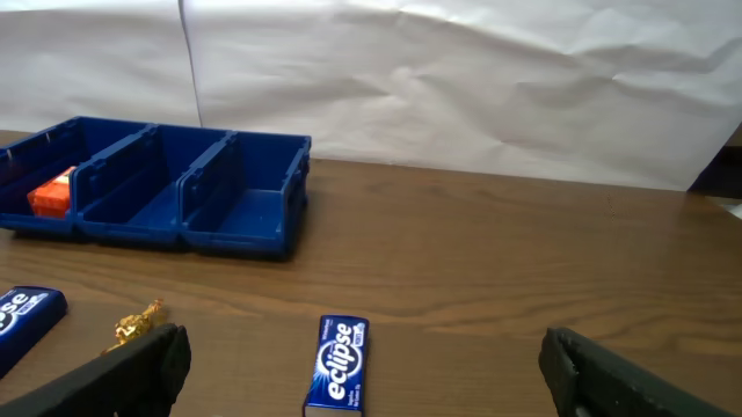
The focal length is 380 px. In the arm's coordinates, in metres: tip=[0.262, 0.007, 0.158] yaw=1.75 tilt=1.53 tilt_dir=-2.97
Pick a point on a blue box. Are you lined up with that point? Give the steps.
Blue box: at (336, 389)
Going straight down, the gripper lands: below the picture
Gap right in the picture: about -0.013 m
Gap up in the picture: about 0.082 m
Picture right, in the arm's axes = (cos(yaw), sin(yaw)) = (cos(1.75), sin(1.75)) = (-0.178, 0.984)
Picture up, in the arm's axes = (-sin(yaw), cos(yaw)) = (-0.984, -0.178)
Move = gap right * picture right + gap up * picture up = -0.013 * (-0.178, 0.984) + 0.082 * (-0.984, -0.178) = (-0.078, -0.027) m
New position = tip + move = (0.262, 0.007) + (-0.078, -0.027) = (0.184, -0.020) m
Distance to move = sqrt((-0.078)^2 + (-0.027)^2) = 0.083 m
Lined up (within 0.02 m)? 0.083 >= 0.02, so no
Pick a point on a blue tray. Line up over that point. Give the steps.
Blue tray: at (233, 210)
Going straight down, the gripper lands: below the picture
Gap right in the picture: about -0.157 m
Gap up in the picture: about 0.318 m
Picture right, in the arm's axes = (cos(yaw), sin(yaw)) = (cos(1.75), sin(1.75)) = (-0.178, 0.984)
Picture up, in the arm's axes = (-sin(yaw), cos(yaw)) = (-0.984, -0.178)
Move = gap right * picture right + gap up * picture up = -0.157 * (-0.178, 0.984) + 0.318 * (-0.984, -0.178) = (-0.285, -0.211) m
New position = tip + move = (0.262, 0.007) + (-0.285, -0.211) = (-0.023, -0.204) m
Distance to move = sqrt((-0.285)^2 + (-0.211)^2) = 0.355 m
Lined up already (within 0.02 m)? 0.355 >= 0.02, so no
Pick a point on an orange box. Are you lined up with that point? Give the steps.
Orange box: at (50, 196)
Going straight down, the gripper lands: below the picture
Gap right in the picture: about -0.315 m
Gap up in the picture: about 0.255 m
Picture right, in the arm's axes = (cos(yaw), sin(yaw)) = (cos(1.75), sin(1.75)) = (-0.178, 0.984)
Picture up, in the arm's axes = (-sin(yaw), cos(yaw)) = (-0.984, -0.178)
Move = gap right * picture right + gap up * picture up = -0.315 * (-0.178, 0.984) + 0.255 * (-0.984, -0.178) = (-0.195, -0.355) m
New position = tip + move = (0.262, 0.007) + (-0.195, -0.355) = (0.067, -0.348) m
Distance to move = sqrt((-0.195)^2 + (-0.355)^2) = 0.405 m
Lined up (within 0.02 m)? 0.405 >= 0.02, so no
